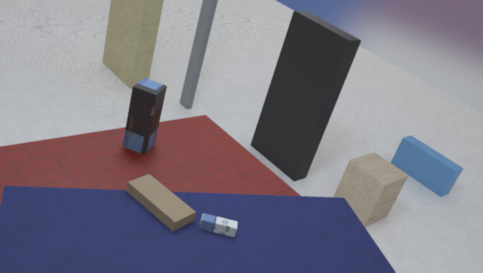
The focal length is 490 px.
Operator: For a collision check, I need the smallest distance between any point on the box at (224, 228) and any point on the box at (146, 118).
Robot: 0.224 meters.
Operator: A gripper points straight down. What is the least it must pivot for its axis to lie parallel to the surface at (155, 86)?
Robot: 90°.
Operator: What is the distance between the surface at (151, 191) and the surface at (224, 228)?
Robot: 0.153 meters.
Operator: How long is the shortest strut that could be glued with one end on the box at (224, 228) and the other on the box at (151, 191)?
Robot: 0.012 meters.
